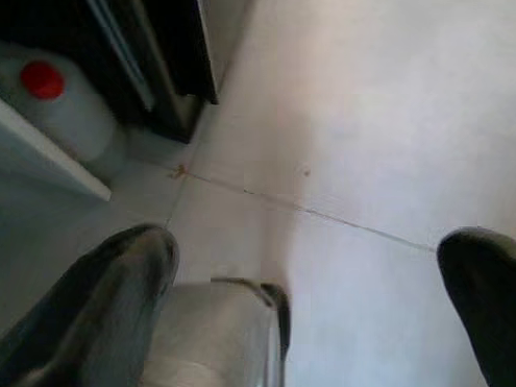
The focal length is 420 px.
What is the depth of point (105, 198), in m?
0.692
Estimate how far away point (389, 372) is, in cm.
64.8
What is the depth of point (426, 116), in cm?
76.5
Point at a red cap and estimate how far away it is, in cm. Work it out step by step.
Position in the image: (42, 79)
Edge pixels: (30, 93), (55, 68)
Size in pixels = sqrt((55 - 30)^2 + (93 - 68)^2) = 35 px
Physical size: about 4.0 cm
Distance from the camera = focal length * physical size / size in pixels = 420 * 4.0 / 35 = 48.0 cm
